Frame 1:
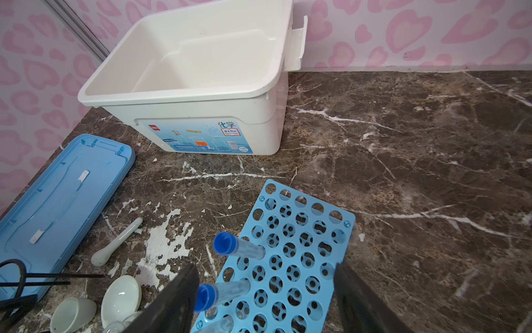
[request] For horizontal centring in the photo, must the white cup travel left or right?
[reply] Right.
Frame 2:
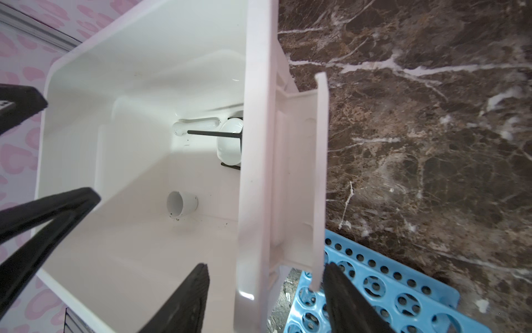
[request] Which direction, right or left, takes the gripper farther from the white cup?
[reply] Right.
